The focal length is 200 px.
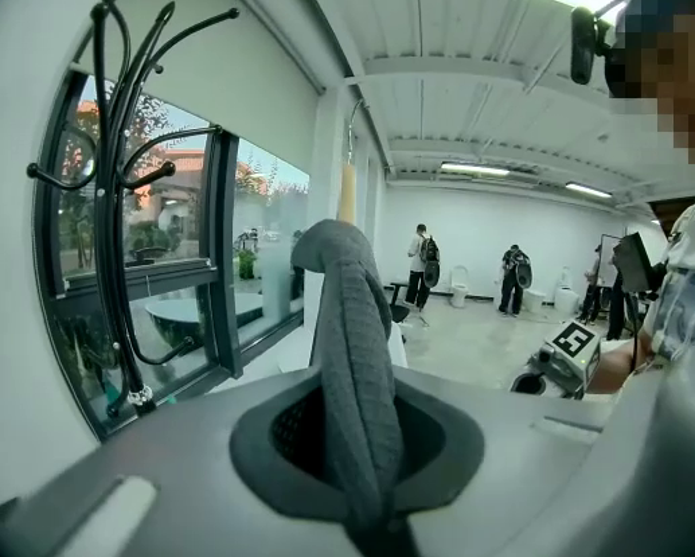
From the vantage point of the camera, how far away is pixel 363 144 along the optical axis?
2241mm

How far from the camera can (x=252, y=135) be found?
865 mm

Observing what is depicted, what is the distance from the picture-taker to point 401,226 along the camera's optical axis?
13.409 feet

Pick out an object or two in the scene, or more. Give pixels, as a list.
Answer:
- wooden hanger (346, 194)
- coat rack (116, 193)
- robe (351, 316)

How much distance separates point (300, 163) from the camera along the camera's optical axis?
1.338 metres

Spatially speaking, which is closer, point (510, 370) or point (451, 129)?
point (510, 370)

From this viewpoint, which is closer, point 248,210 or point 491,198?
point 248,210

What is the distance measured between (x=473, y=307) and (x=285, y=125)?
163.98 inches

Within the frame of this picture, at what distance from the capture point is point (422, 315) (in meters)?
3.214

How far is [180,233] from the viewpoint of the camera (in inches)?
29.59

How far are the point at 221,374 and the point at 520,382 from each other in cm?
134.3

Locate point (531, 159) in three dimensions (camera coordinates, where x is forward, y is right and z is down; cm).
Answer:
(212.6, 281.8, -179.3)

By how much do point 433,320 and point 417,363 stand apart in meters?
1.237

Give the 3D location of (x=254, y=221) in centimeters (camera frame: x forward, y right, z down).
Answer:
(119.0, -58.7, -35.5)

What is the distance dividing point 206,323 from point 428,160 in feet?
13.122

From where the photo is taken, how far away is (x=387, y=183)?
393.4cm

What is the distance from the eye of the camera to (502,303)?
3311 mm
